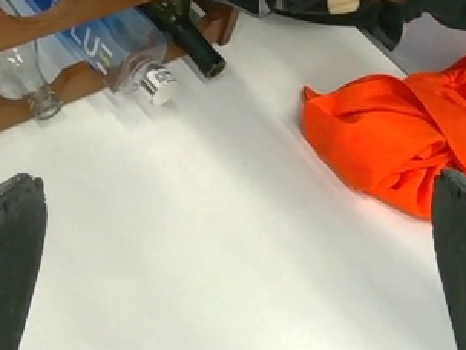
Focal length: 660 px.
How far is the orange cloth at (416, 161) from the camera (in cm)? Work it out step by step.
Actual size ~ 15.0 cm
Edge pixels: (400, 80), (428, 215)
Size in pixels = sqrt((428 - 400)**2 + (215 - 80)**2) = 138 px
Depth = focal length * actual size / size in pixels = 660 * 15.0 / 138 = 71.7 cm
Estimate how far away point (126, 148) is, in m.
0.677
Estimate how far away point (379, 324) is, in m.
0.625
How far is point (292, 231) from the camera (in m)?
0.667
